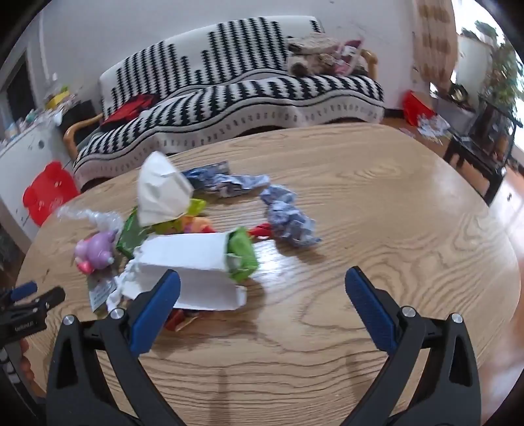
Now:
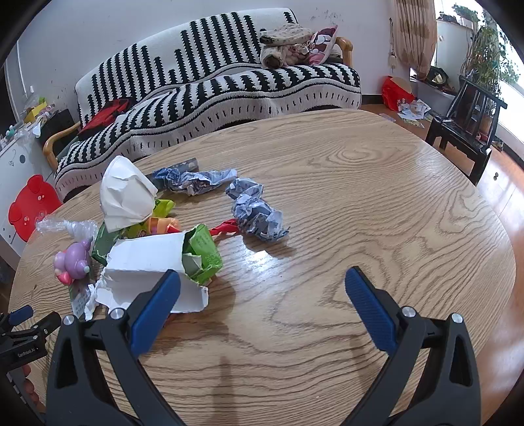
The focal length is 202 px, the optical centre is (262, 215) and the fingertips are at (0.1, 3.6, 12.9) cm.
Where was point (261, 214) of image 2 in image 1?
[297, 221]
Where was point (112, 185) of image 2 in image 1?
[150, 181]
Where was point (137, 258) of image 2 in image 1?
[173, 254]
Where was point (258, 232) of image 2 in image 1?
[292, 238]
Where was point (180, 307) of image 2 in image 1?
[213, 304]
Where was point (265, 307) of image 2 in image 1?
[295, 309]
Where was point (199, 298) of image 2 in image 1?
[235, 297]
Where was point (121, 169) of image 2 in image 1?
[159, 165]
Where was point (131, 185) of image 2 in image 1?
[169, 182]
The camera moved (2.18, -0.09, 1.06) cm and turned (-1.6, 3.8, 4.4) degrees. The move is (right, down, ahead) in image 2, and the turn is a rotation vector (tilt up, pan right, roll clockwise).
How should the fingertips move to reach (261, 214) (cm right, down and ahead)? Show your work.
Same point in image 1: (297, 221)
Lens distortion: small
With the camera's turn undone = (297, 221) rotated by (1.6, -3.8, -4.4) degrees = (283, 213)
Parallax in x = 283 - 261 = 22 px
Pixels from centre = 283 - 262 = 21 px
Depth = (focal length * move right - pixels from centre * move ahead) / parallax = (202 * 2.18 - 21 * 1.06) / 22 = (440.36 - 22.26) / 22 = 418.1 / 22 = 19.0 cm
Right of the camera = (x - centre x) * depth / focal length = (261 - 262) * 19.0 / 202 = -0.1 cm
Down from the camera = (y - centre y) * depth / focal length = (214 - 215) * 19.0 / 202 = -0.1 cm
Offset = (right, down, depth) - fingertips = (-0.1, -0.1, 19.0) - (0.1, 3.6, 12.9) = (-0.2, -3.7, 6.1) cm
If I closed now, would that point be between the fingertips? no
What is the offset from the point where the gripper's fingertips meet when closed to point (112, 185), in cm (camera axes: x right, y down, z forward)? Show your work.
Same point in image 1: (150, 181)
Lens distortion: too large to triangulate
Depth by eye: about 15.1 cm
Right of the camera: about -14.3 cm
Down from the camera: about -2.8 cm
Offset = (right, down, depth) - fingertips = (-14.3, -2.8, 15.1) - (0.1, 3.6, 12.9) = (-14.4, -6.4, 2.2) cm
If I closed now, would that point be between the fingertips? no
